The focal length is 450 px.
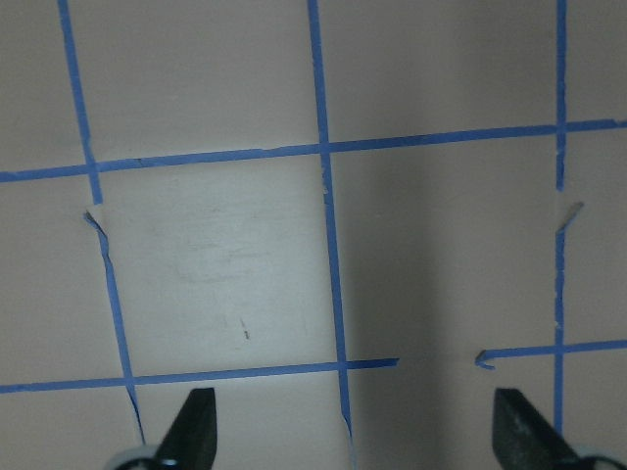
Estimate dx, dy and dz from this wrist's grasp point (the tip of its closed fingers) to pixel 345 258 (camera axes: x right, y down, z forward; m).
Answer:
(0.018, -0.032, 0.323)

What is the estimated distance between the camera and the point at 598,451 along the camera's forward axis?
526mm

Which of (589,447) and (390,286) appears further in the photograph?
(589,447)

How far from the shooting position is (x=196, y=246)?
48.0 centimetres

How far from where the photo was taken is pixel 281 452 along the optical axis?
526 millimetres

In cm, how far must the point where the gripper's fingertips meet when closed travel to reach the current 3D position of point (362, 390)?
37.3

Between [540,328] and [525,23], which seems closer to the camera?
[525,23]

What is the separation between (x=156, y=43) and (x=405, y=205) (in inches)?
11.63

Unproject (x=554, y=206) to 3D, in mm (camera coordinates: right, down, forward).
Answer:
(248, -29, 474)

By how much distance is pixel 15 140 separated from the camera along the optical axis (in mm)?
459

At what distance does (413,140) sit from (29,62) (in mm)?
389

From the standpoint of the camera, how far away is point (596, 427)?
0.52 m

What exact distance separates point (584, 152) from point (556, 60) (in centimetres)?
9.7

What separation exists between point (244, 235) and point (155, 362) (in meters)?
0.18

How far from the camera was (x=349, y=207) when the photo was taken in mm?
473

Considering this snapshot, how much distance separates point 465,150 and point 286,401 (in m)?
0.34

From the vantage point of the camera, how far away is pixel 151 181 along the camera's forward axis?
0.47m

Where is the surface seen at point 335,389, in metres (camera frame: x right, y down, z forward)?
(0.020, 0.175, 0.511)

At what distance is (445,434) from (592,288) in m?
0.23

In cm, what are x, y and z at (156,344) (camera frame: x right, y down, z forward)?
(-17.9, 12.2, 50.1)

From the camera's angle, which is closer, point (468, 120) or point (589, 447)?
point (468, 120)

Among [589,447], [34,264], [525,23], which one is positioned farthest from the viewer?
[589,447]

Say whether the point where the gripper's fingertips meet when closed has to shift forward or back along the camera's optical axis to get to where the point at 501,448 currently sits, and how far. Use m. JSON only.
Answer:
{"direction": "back", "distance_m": 0.022}

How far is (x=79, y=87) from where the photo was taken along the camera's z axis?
1.476 feet

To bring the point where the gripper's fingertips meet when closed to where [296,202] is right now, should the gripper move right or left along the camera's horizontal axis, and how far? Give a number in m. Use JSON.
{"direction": "left", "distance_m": 0.034}

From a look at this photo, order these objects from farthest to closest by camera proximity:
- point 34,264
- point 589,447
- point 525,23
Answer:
1. point 589,447
2. point 34,264
3. point 525,23

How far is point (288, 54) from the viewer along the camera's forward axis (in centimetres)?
44.4
